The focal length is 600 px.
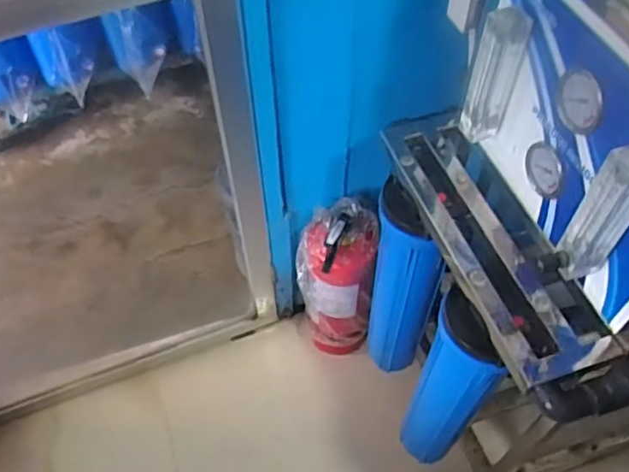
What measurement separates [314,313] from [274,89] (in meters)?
0.547

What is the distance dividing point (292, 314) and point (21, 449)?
66.1 cm

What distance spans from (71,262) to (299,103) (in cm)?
96.4

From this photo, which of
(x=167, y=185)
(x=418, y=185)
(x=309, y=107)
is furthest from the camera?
(x=167, y=185)

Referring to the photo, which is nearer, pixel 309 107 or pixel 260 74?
pixel 260 74

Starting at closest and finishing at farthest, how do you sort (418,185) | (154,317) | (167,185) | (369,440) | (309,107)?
(418,185)
(309,107)
(369,440)
(154,317)
(167,185)

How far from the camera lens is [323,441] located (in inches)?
50.98

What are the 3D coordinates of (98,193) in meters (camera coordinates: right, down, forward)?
(-0.632, -0.124, 1.745)

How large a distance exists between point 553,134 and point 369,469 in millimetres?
837

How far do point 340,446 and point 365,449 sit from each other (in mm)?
53

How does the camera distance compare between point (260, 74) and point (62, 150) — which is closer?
point (260, 74)

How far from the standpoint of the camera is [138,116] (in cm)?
186.4

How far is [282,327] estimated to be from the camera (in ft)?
4.762

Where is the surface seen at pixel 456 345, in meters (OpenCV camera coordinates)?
(0.183, 0.142, 0.785)

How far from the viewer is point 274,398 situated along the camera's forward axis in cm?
135.8

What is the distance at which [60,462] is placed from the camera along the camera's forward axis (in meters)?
1.257

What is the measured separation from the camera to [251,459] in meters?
1.299

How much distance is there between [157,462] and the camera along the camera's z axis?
1.284m

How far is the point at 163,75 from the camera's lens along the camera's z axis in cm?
195.2

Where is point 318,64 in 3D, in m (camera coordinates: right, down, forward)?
(0.006, -0.260, 0.915)

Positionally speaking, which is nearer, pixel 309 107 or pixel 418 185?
pixel 418 185

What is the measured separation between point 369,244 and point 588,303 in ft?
1.572

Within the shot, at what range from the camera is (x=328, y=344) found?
135.0 cm
